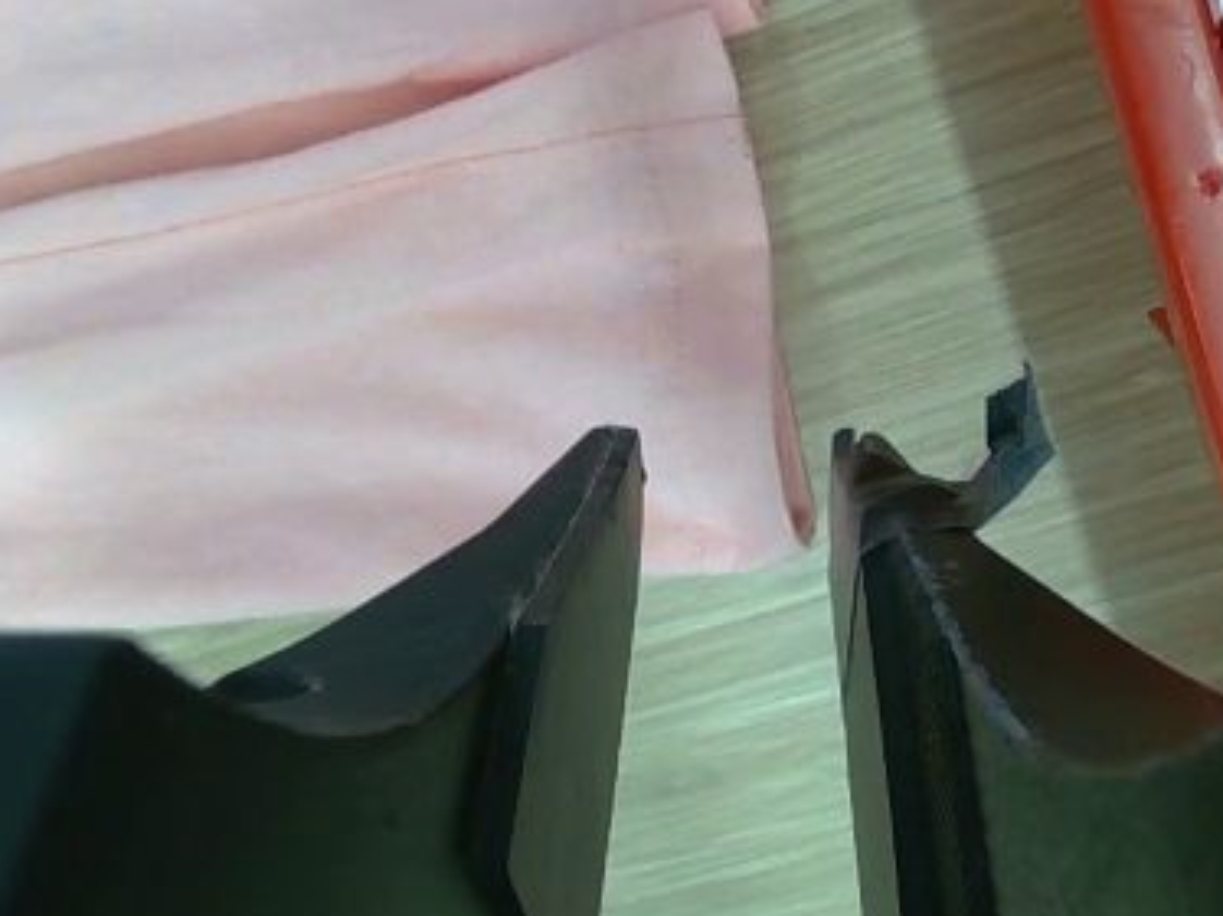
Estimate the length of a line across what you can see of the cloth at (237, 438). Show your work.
Actual size ≈ 9.1 cm
Edges: (194, 174), (266, 613)
Size in pixels = √((266 − 194)² + (613 − 174)²) = 445 px
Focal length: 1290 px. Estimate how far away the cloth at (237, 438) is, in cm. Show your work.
Distance from the camera = focal length × actual size / size in pixels = 1290 × 9.1 / 445 = 26.4 cm
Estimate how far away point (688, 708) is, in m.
0.265
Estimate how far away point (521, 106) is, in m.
0.240
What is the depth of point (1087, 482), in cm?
24.8
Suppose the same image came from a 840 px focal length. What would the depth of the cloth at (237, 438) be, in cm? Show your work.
Distance from the camera = focal length × actual size / size in pixels = 840 × 9.1 / 445 = 17.2 cm
